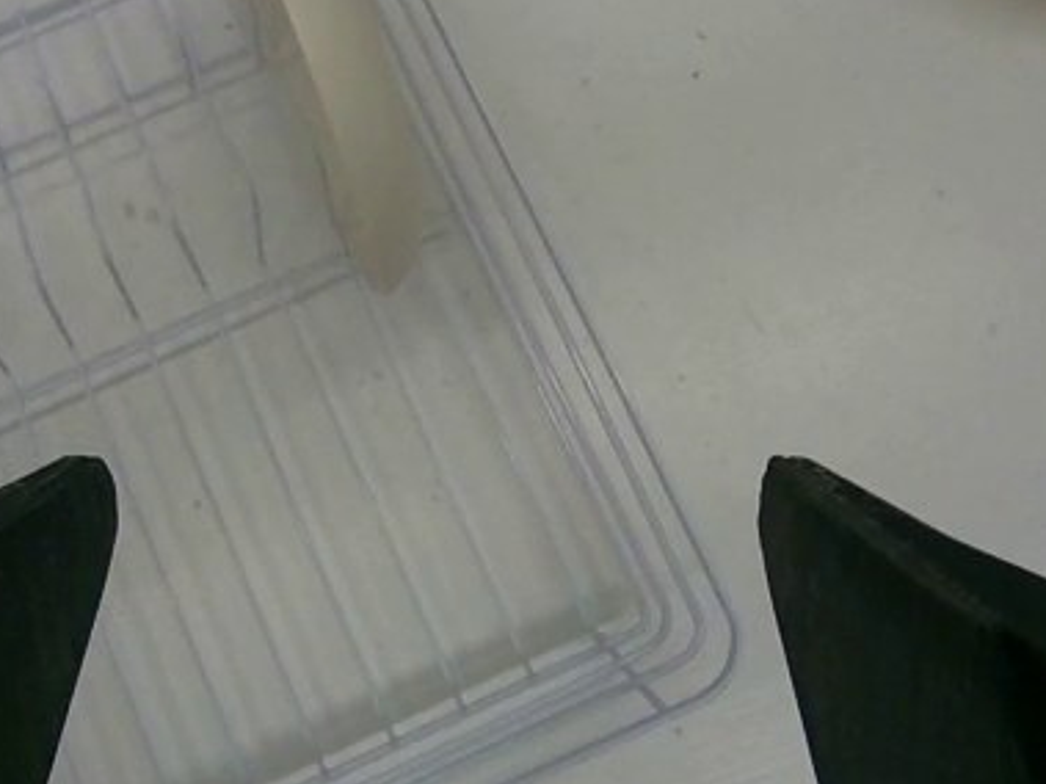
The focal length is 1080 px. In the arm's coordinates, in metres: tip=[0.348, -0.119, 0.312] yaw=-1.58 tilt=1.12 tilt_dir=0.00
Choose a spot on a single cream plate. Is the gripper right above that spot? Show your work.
Single cream plate: at (296, 12)
Where the gripper would land: (480, 575)
Gap right in the picture ≈ -0.045 m
Gap up in the picture ≈ 0.145 m
Picture right, in the arm's axes = (cos(yaw), sin(yaw)) = (cos(-1.58), sin(-1.58)) = (-0.009, -1.000)
Picture up, in the arm's axes = (-sin(yaw), cos(yaw)) = (1.000, -0.009)
Move = gap right × picture right + gap up × picture up = -0.045 × (-0.009, -1.000) + 0.145 × (1.000, -0.009) = (0.145, 0.044) m
Target = tip + move = (0.348, -0.119) + (0.145, 0.044) = (0.493, -0.075) m
Distance to move = √(0.145² + 0.044²) = 0.152 m
Lined up (within 0.02 m)? 0.152 ≥ 0.02, so no
